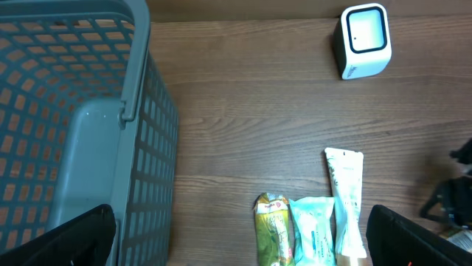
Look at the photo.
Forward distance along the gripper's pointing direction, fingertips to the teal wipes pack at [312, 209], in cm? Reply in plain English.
The approach depth from the fingertips to the teal wipes pack at [312, 209] is about 25.5 cm.

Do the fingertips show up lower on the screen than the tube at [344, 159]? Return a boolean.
True.

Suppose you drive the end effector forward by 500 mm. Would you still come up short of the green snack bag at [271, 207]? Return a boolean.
false

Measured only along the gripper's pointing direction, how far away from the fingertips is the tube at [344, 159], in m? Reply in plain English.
Depth-wise, along the approach, the tube at [344, 159] lies in front of the fingers by 0.315 m.

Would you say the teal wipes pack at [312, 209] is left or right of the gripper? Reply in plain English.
The teal wipes pack at [312, 209] lies to the gripper's right.

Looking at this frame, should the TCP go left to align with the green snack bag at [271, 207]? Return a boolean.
false

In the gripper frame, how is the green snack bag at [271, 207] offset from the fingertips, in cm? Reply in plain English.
Measured from the fingertips in the tool frame, the green snack bag at [271, 207] lies 5.9 cm right, 22.9 cm down and 24.9 cm forward.

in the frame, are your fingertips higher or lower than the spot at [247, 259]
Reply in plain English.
The fingertips are higher in the frame.

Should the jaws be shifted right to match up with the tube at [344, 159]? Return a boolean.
true

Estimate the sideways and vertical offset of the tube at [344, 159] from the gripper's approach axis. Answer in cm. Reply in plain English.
The sideways and vertical offset from the gripper's axis to the tube at [344, 159] is 20.4 cm right and 17.2 cm down.

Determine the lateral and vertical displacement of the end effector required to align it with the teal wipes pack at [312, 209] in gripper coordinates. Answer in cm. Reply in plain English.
The sideways and vertical offset from the gripper's axis to the teal wipes pack at [312, 209] is 13.5 cm right and 23.8 cm down.

